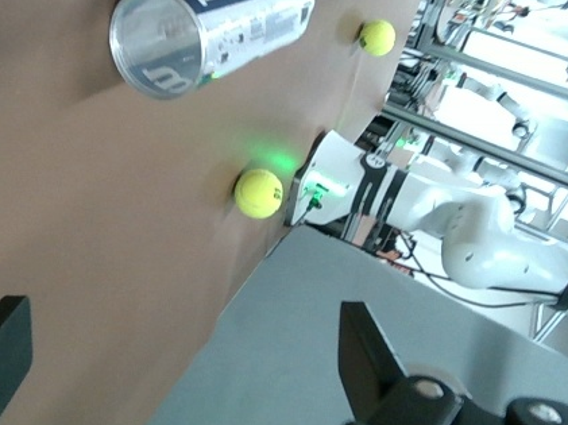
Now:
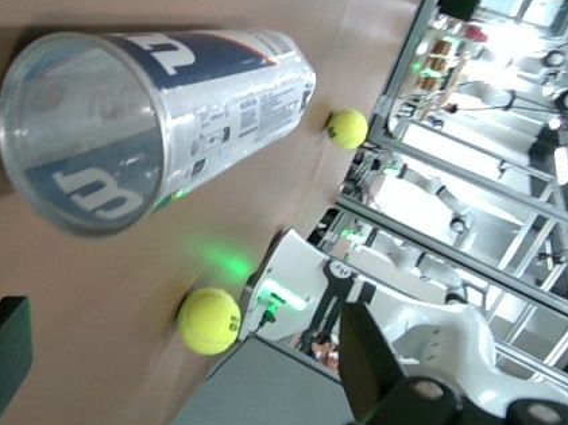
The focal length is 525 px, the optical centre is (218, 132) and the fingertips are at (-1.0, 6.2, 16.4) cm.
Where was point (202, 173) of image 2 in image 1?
[228, 62]
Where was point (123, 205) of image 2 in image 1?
[183, 86]
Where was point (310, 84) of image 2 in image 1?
[309, 2]
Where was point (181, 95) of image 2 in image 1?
[210, 17]
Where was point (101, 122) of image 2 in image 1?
[166, 38]
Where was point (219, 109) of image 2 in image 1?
[235, 24]
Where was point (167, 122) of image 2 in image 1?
[203, 33]
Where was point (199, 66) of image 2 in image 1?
out of view
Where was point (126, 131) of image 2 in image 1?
[181, 43]
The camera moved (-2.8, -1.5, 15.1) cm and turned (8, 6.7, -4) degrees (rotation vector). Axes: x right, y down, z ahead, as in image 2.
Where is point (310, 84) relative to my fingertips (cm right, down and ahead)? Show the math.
Match in image 1: (309, 2)
Lens distortion: small
Corrected for the turn = (309, 2) rotated by (-8, -6.7, 4) degrees = (251, 83)
Shift in x = 251 - 310 = -59 px
Pixels from centre = 251 - 218 = 33 px
Depth = (focal length × move right - pixels from centre × move ahead) / shift = (525 × (-2.8) - 33 × 15.1) / (-59) = (-1470 - 498.3) / (-59) = -1968.3 / (-59) = 33.4 cm
Right of the camera = (x - centre x) × depth / focal length = (310 - 218) × 33.4 / 525 = 5.9 cm
Down from the camera = (y - centre y) × depth / focal length = (84 - 132) × 33.4 / 525 = -3.1 cm
Offset = (right, down, depth) - fingertips = (5.9, -3.1, 33.4) - (-1.0, 6.2, 16.4) = (6.9, -9.3, 17.0) cm
Between the fingers? no
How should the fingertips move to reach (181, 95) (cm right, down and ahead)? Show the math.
Match in image 1: (210, 17)
Lens distortion: small
Corrected for the turn = (210, 17) rotated by (-8, -6.7, 4) degrees = (154, 89)
Shift in x = 154 - 181 = -27 px
Pixels from centre = 154 - 218 = -64 px
Depth = (focal length × move right - pixels from centre × move ahead) / shift = (525 × (-2.8) - (-64) × 15.1) / (-27) = (-1470 - (-966.4)) / (-27) = -503.6 / (-27) = 18.7 cm
Right of the camera = (x - centre x) × depth / focal length = (181 - 218) × 18.7 / 525 = -1.3 cm
Down from the camera = (y - centre y) × depth / focal length = (95 - 132) × 18.7 / 525 = -1.3 cm
Offset = (right, down, depth) - fingertips = (-1.3, -1.3, 18.7) - (-1.0, 6.2, 16.4) = (-0.3, -7.5, 2.3) cm
Between the fingers? no
